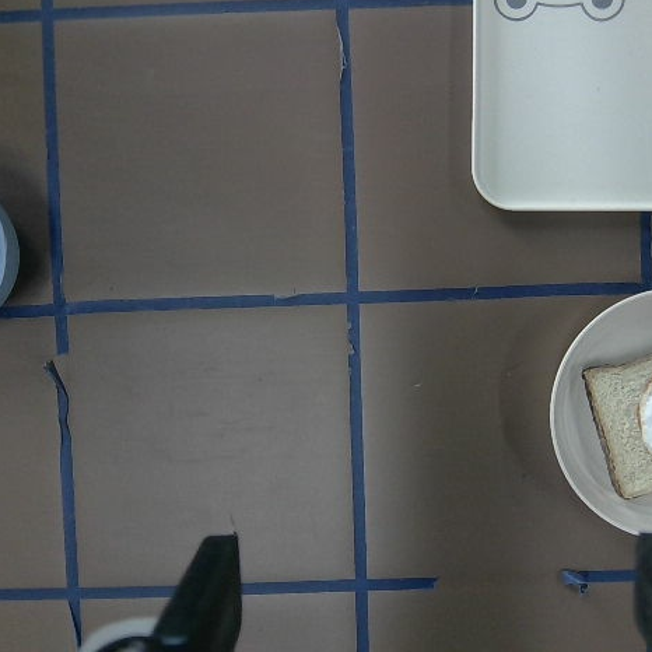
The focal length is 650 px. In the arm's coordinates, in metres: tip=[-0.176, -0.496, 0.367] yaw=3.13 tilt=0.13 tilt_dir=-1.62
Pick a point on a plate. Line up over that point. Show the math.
Plate: at (588, 463)
Going straight down, the gripper lands at: (399, 395)
Offset right in the picture ≈ 0.152 m
Offset up in the picture ≈ -0.056 m
Picture right, in the arm's axes = (cos(yaw), sin(yaw)) = (cos(3.13), sin(3.13)) = (-1.000, 0.012)
Picture up, in the arm's axes = (-sin(yaw), cos(yaw)) = (-0.012, -1.000)
Move = offset right × picture right + offset up × picture up = 0.152 × (-1.000, 0.012) + (-0.056) × (-0.012, -1.000) = (-0.151, 0.058) m
Goal = tip + move = (-0.176, -0.496) + (-0.151, 0.058) = (-0.327, -0.438) m
Length of the move = √((-0.151)² + 0.058²) = 0.162 m
Lined up before moving (within 0.02 m)? 0.162 ≥ 0.02, so no
